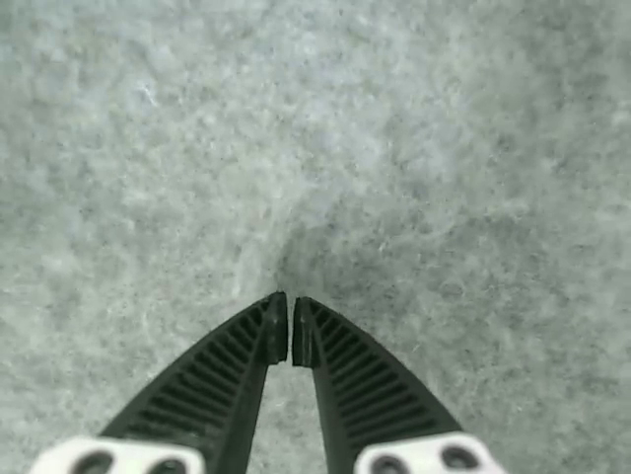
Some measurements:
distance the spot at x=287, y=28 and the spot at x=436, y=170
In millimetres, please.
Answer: around 59 mm
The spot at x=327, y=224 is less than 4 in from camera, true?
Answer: no
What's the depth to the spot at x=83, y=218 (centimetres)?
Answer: around 13.0 cm
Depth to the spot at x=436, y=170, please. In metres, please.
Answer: around 0.131 m
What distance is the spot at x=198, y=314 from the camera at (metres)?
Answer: around 0.134 m
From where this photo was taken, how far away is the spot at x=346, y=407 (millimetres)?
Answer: around 87 mm
